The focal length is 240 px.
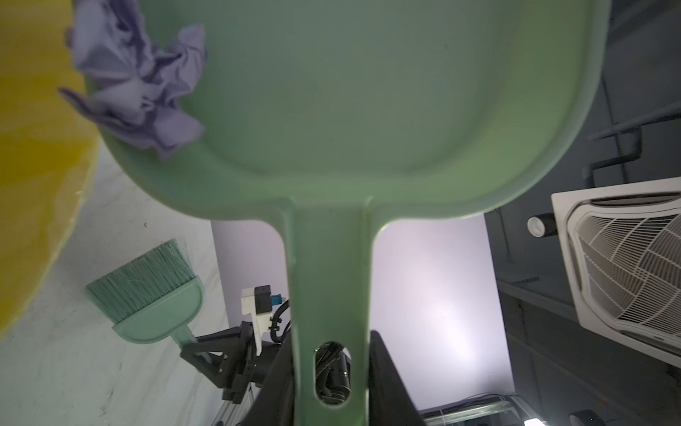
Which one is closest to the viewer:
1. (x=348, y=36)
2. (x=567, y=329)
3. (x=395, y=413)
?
(x=395, y=413)

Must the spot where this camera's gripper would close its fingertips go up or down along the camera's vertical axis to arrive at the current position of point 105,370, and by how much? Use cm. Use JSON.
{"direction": "down", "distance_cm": 18.4}

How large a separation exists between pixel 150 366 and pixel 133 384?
4.2cm

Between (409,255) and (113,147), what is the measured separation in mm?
878

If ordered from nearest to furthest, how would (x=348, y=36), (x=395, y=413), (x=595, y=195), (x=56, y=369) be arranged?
(x=395, y=413) → (x=348, y=36) → (x=56, y=369) → (x=595, y=195)

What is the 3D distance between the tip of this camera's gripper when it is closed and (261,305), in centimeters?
31.8

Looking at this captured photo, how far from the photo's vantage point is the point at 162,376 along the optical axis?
0.481 meters

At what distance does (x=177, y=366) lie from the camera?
52.4 centimetres

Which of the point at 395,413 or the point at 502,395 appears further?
the point at 502,395

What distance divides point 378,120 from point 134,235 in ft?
1.861

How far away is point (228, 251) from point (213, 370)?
1.767 feet

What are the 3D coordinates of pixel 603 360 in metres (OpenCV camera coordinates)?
(1.806, 0.947, 1.607)

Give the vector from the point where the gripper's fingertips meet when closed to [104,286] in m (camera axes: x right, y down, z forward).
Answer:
(-0.318, 0.049, 0.237)

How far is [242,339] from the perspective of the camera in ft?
1.254

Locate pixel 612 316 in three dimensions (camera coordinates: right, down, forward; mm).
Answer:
(1193, 428, 1030)

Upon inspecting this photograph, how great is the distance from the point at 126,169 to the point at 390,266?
857mm

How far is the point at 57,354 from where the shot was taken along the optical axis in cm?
31.6

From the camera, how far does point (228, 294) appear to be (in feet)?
2.793

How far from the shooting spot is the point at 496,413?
2.767 ft

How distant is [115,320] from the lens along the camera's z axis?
334 millimetres

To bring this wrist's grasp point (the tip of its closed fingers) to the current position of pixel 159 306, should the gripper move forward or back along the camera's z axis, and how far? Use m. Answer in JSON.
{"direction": "forward", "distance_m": 0.253}

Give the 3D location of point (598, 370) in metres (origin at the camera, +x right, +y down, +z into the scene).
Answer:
(1.808, 1.027, 1.639)

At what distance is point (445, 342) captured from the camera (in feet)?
2.857

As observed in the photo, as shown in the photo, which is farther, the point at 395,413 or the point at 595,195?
the point at 595,195

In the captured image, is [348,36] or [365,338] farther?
[348,36]

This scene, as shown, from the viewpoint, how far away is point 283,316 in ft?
1.813
